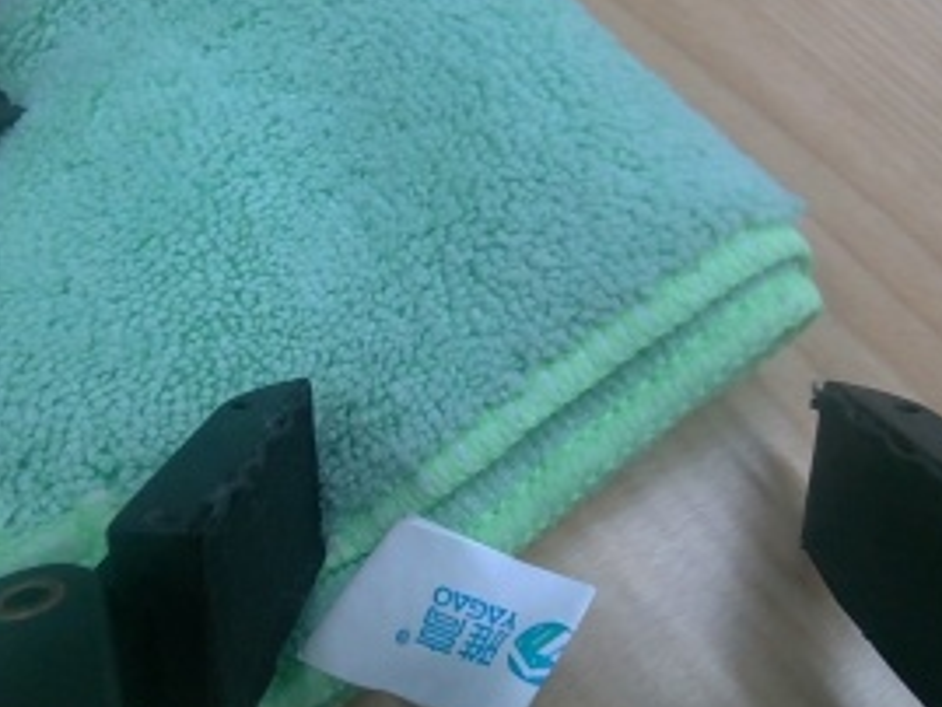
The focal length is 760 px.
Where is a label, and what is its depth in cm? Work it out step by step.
Position in the image: (446, 628)
Endpoints: (415, 701), (478, 545)
Span in the image = √((478 - 415)² + (701 - 545)²) = 168 px
True span ≈ 2.1 cm
Depth = focal length × true span / span in the image = 760 × 2.1 / 168 = 9.5 cm
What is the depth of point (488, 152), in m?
0.098
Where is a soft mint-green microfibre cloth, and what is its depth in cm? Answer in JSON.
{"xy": [348, 176], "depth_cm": 10.0}
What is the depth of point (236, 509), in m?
0.068
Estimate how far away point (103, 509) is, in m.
0.088
